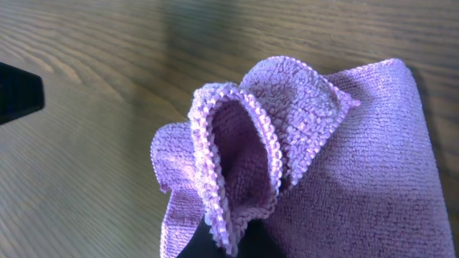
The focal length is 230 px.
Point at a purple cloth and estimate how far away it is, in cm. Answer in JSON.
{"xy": [297, 156], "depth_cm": 8.7}
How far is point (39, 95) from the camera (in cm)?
11.3
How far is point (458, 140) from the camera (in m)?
0.127
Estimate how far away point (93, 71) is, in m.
0.258
